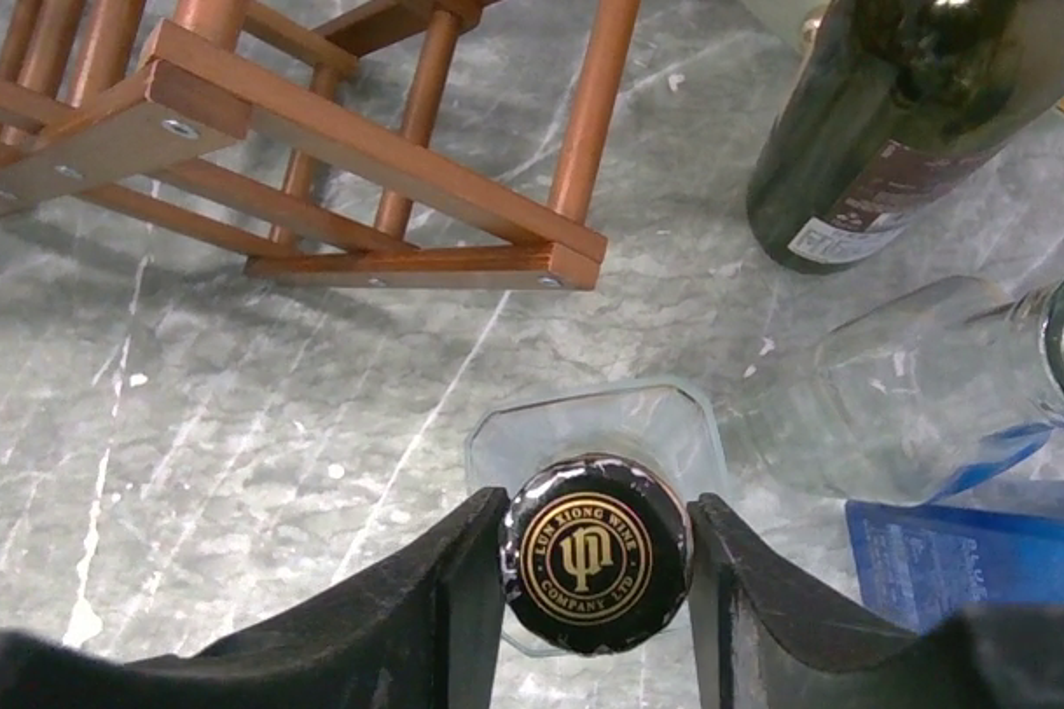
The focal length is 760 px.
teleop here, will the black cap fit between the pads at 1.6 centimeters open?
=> No
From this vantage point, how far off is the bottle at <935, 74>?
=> 21.2 centimeters
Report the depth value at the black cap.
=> 10.8 centimeters
